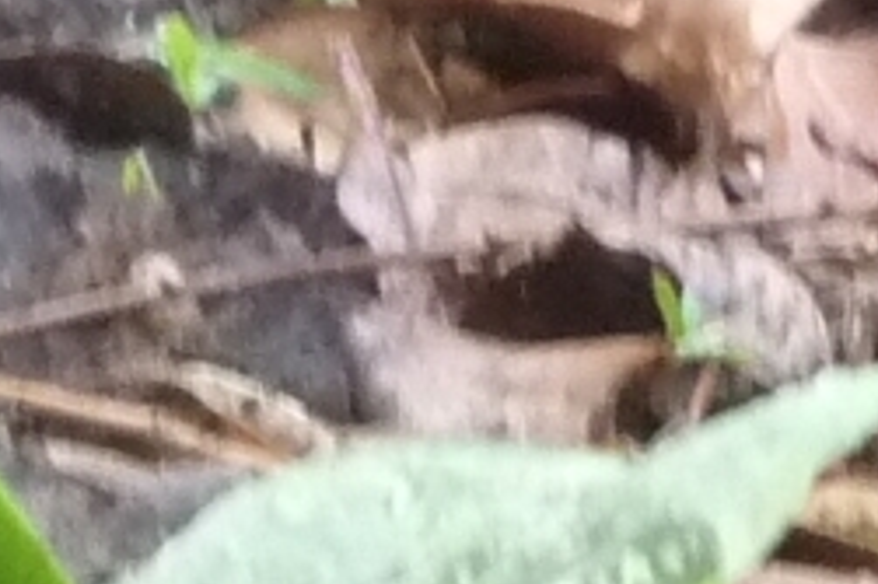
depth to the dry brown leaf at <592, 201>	0.29 m
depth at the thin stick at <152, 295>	0.27 m
